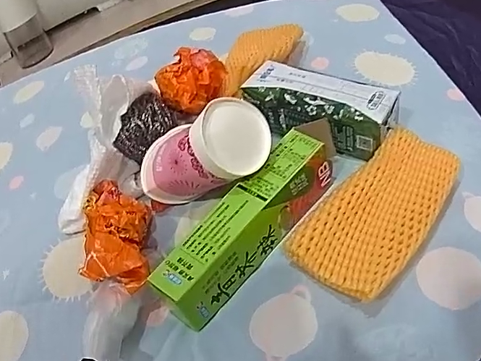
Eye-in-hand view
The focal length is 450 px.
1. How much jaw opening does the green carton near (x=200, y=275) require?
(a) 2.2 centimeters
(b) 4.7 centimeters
b
